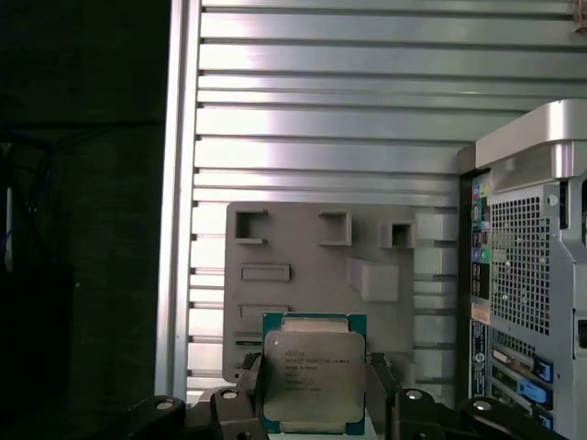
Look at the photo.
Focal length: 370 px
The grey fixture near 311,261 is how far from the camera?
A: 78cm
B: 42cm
B
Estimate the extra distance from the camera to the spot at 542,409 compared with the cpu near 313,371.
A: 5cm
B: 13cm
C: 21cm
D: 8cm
B
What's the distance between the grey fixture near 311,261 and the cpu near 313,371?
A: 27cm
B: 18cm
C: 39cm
A
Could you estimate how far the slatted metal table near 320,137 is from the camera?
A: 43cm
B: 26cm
A
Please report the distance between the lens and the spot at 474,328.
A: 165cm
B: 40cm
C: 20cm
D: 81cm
B
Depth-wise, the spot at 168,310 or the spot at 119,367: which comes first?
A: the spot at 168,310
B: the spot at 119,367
A
